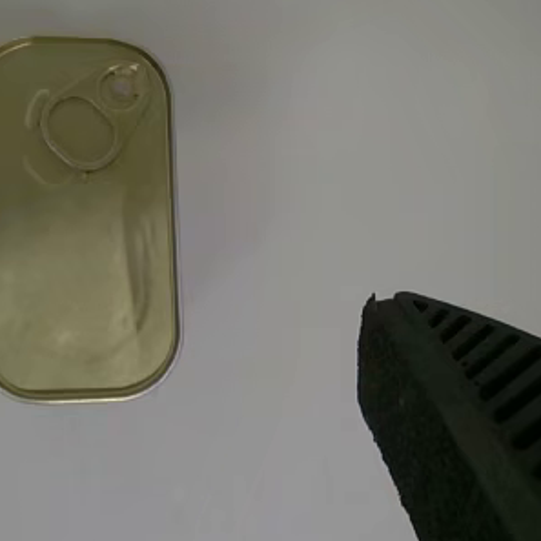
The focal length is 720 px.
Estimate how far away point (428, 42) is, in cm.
26.6
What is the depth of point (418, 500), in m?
0.092
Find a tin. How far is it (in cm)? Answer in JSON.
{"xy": [75, 254], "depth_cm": 19.8}
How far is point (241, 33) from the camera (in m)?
0.255
